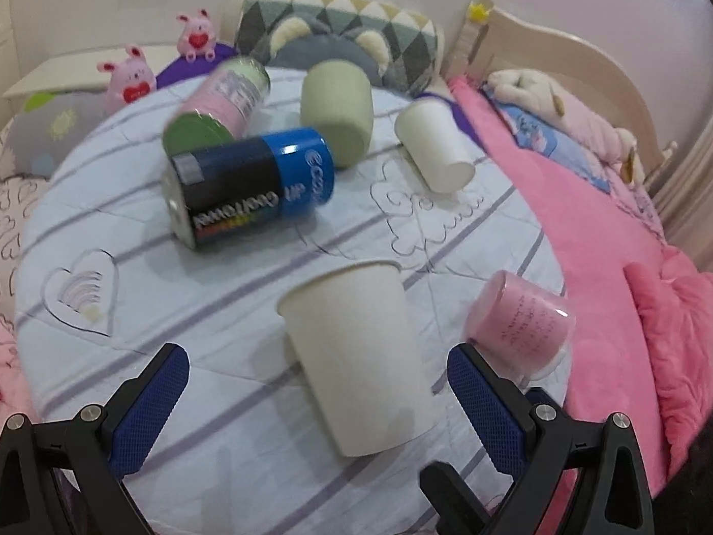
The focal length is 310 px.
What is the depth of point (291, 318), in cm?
15.1
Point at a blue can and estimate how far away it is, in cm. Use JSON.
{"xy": [222, 190], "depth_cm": 17.7}
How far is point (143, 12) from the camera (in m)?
0.864
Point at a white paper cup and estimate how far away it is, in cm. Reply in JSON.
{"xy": [346, 319], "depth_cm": 13.6}
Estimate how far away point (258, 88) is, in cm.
27.0
